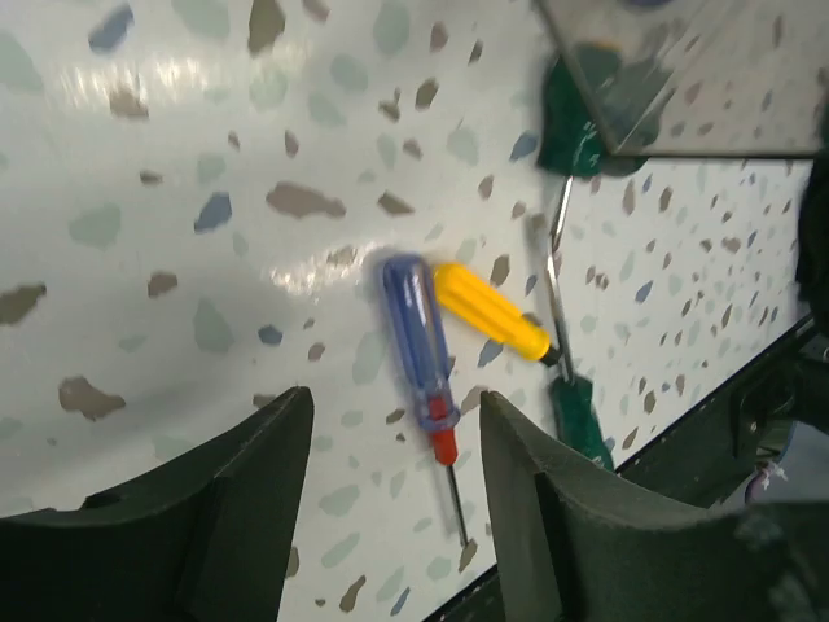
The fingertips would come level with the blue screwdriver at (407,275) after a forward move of 68 mm.
